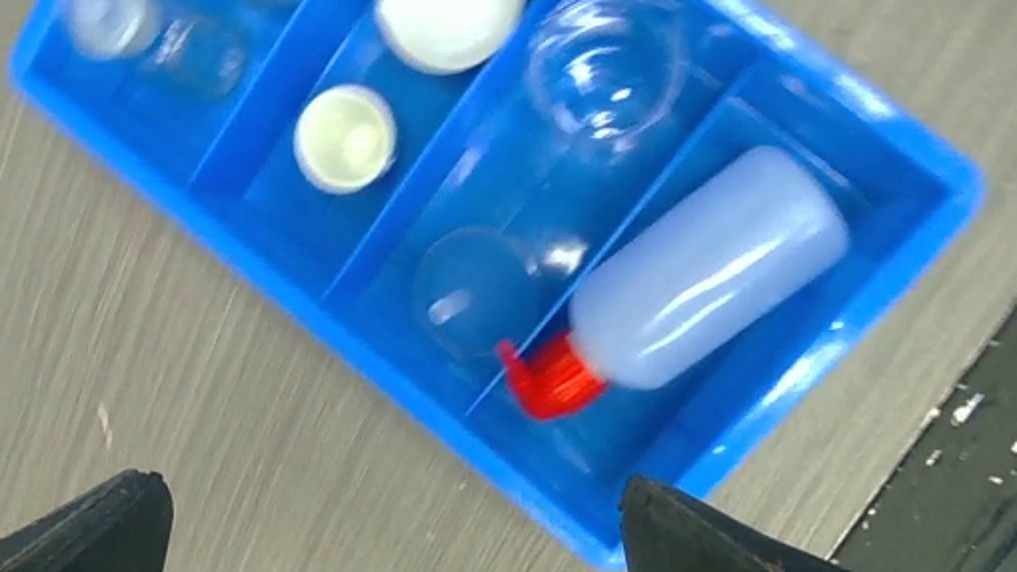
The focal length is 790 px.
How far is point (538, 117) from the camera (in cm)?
37.2
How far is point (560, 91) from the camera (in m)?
0.302
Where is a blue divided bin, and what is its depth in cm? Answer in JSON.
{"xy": [722, 415], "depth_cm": 32.2}
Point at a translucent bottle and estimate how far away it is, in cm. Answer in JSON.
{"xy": [118, 17], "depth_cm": 31.8}
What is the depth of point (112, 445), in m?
0.463
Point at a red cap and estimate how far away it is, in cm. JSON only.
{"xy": [554, 385], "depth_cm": 35.0}
